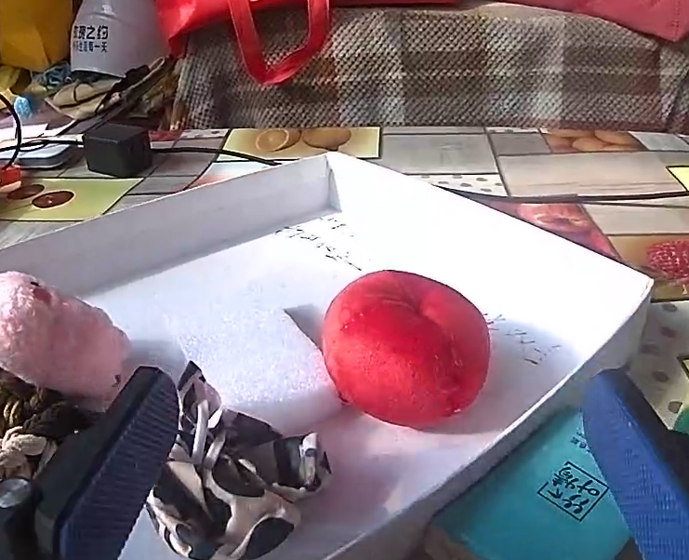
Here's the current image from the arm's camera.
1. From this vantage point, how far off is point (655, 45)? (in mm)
552 millimetres.
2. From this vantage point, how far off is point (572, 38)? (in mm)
585 millimetres.
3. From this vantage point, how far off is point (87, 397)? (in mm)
225 millimetres.
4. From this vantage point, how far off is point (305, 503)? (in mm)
194 millimetres.
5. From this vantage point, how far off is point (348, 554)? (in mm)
140 millimetres.
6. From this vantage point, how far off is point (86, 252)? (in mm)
318 millimetres.
